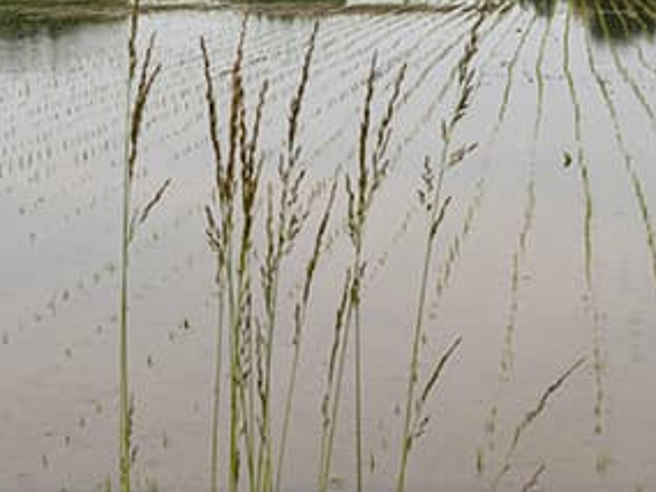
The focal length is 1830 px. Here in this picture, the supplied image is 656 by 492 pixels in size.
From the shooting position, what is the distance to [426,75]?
2473 centimetres

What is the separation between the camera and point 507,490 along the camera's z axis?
7276 mm

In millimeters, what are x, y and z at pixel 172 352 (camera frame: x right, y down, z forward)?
(-831, 566, 9737)

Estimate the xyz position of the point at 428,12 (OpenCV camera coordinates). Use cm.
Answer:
(219, -506, 4043)

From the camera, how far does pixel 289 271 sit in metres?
11.6

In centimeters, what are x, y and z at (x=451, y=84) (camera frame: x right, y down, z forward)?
(147, -191, 2199)

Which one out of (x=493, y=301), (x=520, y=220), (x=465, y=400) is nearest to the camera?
(x=465, y=400)

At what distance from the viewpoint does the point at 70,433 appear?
8.20m

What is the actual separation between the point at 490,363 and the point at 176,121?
11.5 metres

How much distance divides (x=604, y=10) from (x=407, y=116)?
2006 cm

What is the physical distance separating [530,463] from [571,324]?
2.67 metres

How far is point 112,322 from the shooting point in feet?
34.6

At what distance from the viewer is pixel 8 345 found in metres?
9.97

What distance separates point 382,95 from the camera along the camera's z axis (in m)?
23.1

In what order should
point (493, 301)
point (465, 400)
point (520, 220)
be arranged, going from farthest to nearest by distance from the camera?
point (520, 220) > point (493, 301) > point (465, 400)

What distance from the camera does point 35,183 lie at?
16196mm

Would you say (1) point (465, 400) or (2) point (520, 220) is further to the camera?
(2) point (520, 220)

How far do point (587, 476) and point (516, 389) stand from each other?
1460 mm

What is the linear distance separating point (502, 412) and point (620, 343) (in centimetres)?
152

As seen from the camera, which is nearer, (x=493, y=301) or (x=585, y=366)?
(x=585, y=366)

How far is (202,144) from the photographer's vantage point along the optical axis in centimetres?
1828

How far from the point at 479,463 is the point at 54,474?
1.76 m
